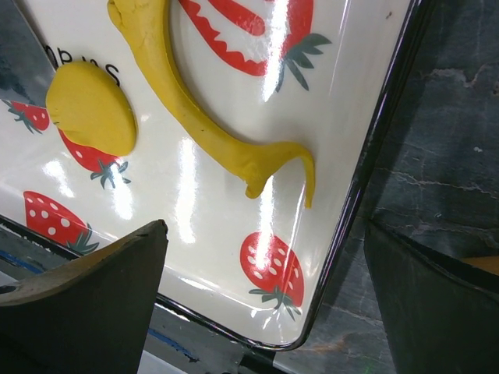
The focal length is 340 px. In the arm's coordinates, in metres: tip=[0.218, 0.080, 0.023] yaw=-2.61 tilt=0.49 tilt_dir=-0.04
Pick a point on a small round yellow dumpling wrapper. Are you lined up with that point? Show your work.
Small round yellow dumpling wrapper: pixel (89, 109)
Spot straight below the gripper: (280, 205)
Gap right in the image ≈ -0.106 m
Gap up in the image ≈ 0.033 m
Image right, in the arm's axes = (cos(yaw), sin(yaw)) = (cos(-2.61), sin(-2.61)) = (-0.862, -0.507)
Image up, in the arm's axes = (-sin(yaw), cos(yaw)) = (0.507, -0.862)
Move = gap right × image right + gap up × image up = -0.106 × (-0.862, -0.507) + 0.033 × (0.507, -0.862) = (0.108, 0.025) m
Goal = tip + move = (0.218, 0.080) + (0.108, 0.025) = (0.326, 0.105) m
Length of the move = √(0.108² + 0.025²) = 0.111 m
Lined up (within 0.02 m)? 0.111 ≥ 0.02, so no
